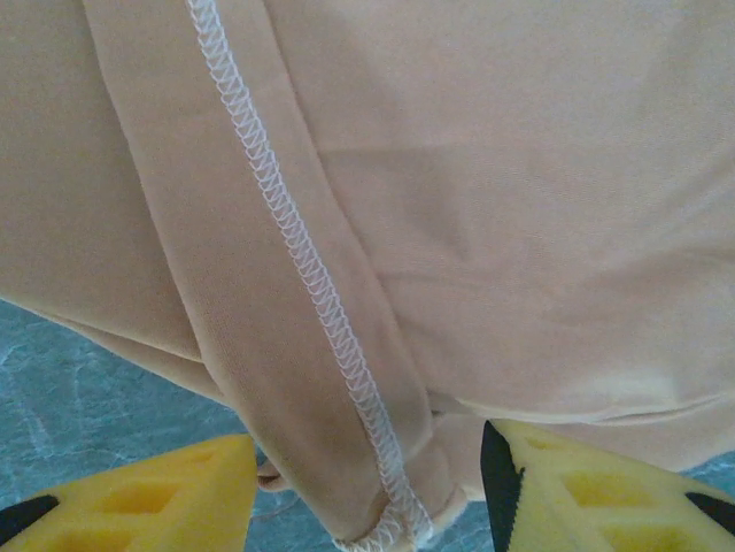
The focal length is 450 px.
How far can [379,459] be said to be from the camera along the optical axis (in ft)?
0.390

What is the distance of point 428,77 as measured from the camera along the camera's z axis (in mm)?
113

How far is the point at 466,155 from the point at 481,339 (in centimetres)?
5.0

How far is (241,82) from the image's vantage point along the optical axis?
0.104 m

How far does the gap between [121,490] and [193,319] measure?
4.4cm

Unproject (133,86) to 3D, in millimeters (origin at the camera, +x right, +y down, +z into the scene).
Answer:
(-52, -43, 102)

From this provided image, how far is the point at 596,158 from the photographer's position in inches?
4.94

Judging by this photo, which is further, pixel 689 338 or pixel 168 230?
pixel 689 338

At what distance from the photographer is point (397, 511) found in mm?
120

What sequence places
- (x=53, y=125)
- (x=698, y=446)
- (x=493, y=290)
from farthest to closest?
(x=698, y=446) → (x=493, y=290) → (x=53, y=125)

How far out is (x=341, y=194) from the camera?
4.61 inches

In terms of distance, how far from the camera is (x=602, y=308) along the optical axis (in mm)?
131

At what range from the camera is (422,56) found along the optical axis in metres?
0.112

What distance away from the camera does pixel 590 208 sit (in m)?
0.127

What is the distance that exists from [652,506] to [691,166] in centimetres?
10.8

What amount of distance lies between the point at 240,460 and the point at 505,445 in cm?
4.8

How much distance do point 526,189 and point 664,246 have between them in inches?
1.90

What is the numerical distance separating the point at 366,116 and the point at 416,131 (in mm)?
13

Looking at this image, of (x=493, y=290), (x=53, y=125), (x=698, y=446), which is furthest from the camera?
(x=698, y=446)

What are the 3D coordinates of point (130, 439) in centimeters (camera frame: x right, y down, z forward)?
(-6.3, 4.4, 12.1)

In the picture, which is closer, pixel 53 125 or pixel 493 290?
pixel 53 125

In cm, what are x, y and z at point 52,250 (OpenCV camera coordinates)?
(-7.3, -0.6, 10.6)
